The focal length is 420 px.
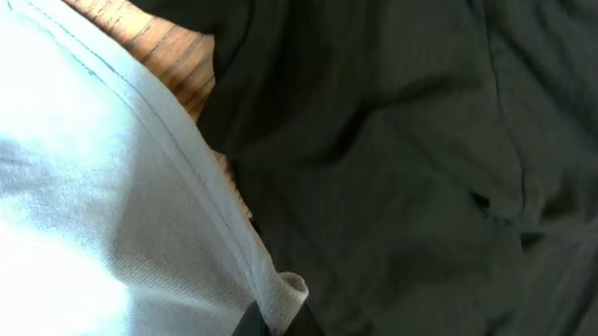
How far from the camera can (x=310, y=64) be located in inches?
7.13

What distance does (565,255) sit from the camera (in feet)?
0.842

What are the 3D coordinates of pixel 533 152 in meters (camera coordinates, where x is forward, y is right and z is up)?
(0.220, 0.121, 0.008)

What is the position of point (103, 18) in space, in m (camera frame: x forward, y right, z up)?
(0.175, -0.085, 0.065)

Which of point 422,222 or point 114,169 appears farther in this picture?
point 422,222

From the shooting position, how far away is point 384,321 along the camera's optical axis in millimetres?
236

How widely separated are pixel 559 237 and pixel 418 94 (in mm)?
136

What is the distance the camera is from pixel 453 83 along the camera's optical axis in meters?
0.193

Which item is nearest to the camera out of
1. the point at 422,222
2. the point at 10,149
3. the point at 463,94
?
the point at 10,149

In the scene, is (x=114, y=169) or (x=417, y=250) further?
(x=417, y=250)

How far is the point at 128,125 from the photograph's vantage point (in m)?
0.173

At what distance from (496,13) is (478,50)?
0.017 meters

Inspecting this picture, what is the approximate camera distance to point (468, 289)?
238mm

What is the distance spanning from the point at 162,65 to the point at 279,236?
0.099m

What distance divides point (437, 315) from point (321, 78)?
15.5cm

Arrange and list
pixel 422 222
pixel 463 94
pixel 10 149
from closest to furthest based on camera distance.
pixel 10 149 → pixel 463 94 → pixel 422 222

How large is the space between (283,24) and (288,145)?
0.053 meters

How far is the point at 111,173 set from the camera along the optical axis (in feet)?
0.568

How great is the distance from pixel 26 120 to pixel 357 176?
149mm

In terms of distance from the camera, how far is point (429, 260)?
22.9 cm

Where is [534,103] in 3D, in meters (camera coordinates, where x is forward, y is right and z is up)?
(0.222, 0.123, 0.034)

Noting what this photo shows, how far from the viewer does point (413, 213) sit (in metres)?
0.220

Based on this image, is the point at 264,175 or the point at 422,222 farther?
the point at 422,222
